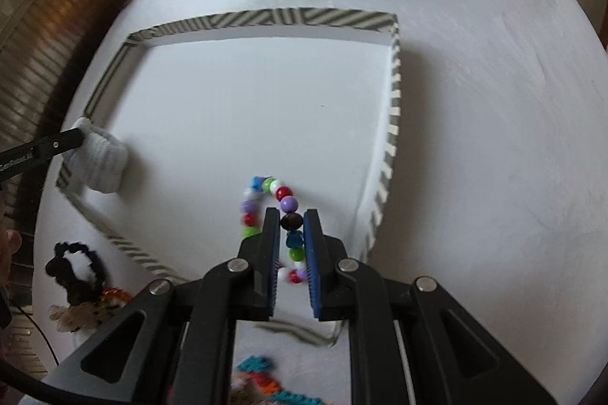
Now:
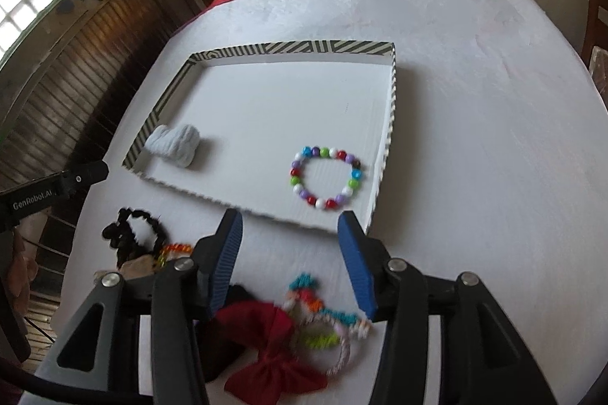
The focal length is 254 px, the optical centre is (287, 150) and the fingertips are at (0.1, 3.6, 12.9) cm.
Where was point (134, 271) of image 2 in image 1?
[79, 319]
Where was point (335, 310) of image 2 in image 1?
[295, 392]
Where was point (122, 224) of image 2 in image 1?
[60, 261]
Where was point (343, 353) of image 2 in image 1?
out of view
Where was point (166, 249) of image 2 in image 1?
[105, 294]
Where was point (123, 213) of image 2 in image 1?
[59, 249]
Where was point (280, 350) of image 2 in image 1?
out of view
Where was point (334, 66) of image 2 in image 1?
[306, 44]
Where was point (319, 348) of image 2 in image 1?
out of view
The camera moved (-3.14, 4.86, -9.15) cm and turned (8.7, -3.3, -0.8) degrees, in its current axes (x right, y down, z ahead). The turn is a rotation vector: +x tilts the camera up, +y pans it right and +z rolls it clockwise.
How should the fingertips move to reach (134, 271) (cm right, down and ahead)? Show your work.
Same point in image 1: (79, 319)
Lens distortion: too large to triangulate
Depth: about 22.2 cm
Right of the camera: about -17.0 cm
Down from the camera: about 13.5 cm
From the fingertips = (right, down, depth) - fingertips = (-17.0, 13.5, 22.2) - (0.1, 3.6, 12.9) = (-17.1, 9.9, 9.3) cm
Would closing now pinch that exact spot? no
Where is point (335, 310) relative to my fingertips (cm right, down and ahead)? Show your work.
Same point in image 1: (295, 392)
Lens distortion: too large to triangulate
Depth: about 17.9 cm
Right of the camera: about 4.0 cm
Down from the camera: about 13.3 cm
From the fingertips = (right, down, depth) - fingertips = (4.0, 13.3, 17.9) - (0.1, 3.6, 12.9) = (3.9, 9.7, 5.0) cm
Would closing now pinch that exact spot? no
